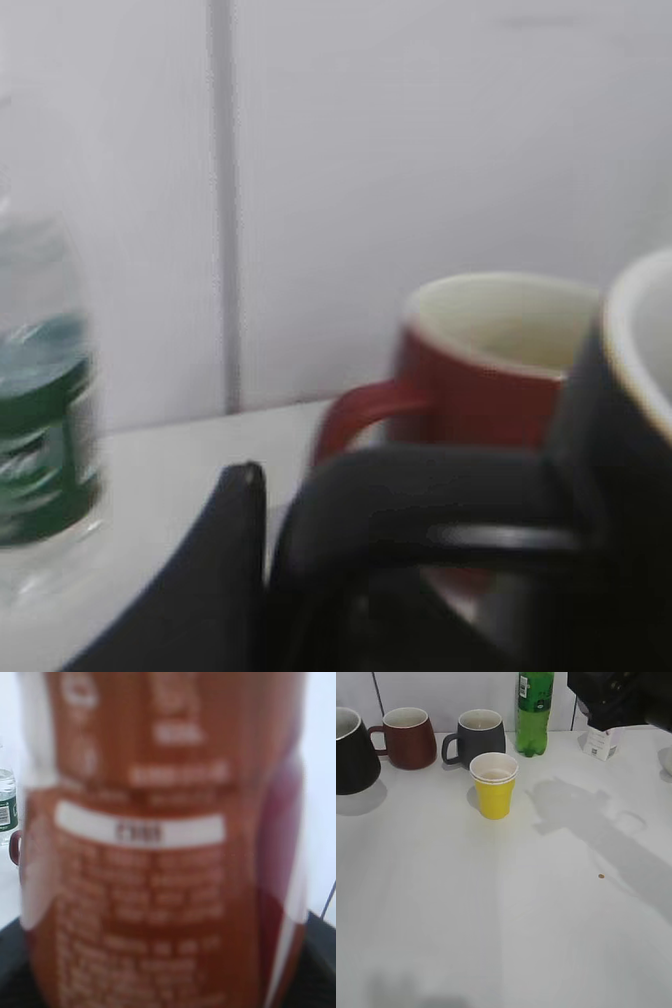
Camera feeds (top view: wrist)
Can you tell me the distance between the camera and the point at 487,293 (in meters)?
0.295

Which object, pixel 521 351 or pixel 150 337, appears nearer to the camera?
pixel 521 351

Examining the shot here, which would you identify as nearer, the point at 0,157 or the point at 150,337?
the point at 0,157

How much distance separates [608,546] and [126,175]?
25.3cm

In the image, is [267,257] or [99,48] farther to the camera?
[267,257]

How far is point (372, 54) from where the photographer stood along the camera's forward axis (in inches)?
12.19

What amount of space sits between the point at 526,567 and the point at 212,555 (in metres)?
0.035

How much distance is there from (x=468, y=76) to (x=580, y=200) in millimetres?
93

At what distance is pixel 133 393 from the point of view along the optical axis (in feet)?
1.099

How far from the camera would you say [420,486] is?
0.254ft

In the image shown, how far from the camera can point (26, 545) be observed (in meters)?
0.237

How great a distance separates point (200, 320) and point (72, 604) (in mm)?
127

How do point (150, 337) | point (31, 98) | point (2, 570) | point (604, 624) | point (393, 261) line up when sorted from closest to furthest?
point (604, 624) → point (2, 570) → point (31, 98) → point (150, 337) → point (393, 261)

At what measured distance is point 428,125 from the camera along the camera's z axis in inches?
13.18

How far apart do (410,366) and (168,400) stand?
0.135 metres

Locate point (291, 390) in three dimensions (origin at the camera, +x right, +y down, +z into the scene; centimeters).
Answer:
(-2.1, 2.5, 36.8)

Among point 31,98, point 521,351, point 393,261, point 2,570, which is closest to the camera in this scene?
point 2,570

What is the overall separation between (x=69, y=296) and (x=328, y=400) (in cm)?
17.0

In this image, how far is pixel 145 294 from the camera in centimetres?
31.7

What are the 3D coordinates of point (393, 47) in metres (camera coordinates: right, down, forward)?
(0.023, -0.114, 0.312)

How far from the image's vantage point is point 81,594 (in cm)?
25.4

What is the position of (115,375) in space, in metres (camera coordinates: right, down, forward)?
(-0.094, 0.017, 0.328)

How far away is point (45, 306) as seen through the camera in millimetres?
223
